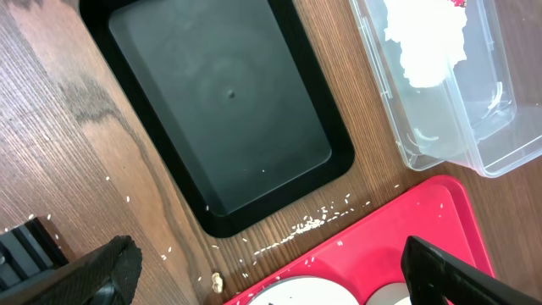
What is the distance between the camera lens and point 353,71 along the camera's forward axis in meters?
0.341

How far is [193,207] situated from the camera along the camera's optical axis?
31.3 cm

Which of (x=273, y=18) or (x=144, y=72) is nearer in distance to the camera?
(x=144, y=72)

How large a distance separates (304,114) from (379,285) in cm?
26.5

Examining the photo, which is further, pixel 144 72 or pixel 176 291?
pixel 176 291

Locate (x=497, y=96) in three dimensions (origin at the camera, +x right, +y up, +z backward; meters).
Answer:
(0.319, 0.081, -0.384)

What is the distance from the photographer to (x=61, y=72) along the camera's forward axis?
276 mm

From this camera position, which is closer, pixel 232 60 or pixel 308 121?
pixel 232 60

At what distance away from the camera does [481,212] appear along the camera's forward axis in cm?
41.3

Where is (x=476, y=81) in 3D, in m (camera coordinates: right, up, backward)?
(0.283, 0.099, -0.376)

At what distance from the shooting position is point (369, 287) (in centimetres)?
38.3

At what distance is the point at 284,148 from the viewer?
332 millimetres

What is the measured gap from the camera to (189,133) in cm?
30.7

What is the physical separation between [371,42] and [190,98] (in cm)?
22.8

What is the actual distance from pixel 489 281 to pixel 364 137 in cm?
30.5

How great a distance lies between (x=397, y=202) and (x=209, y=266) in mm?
260

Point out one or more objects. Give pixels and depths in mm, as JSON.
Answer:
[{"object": "red tray", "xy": [406, 229], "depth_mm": 385}, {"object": "black tray", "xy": [221, 101], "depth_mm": 310}]

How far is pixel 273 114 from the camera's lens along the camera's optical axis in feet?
1.063
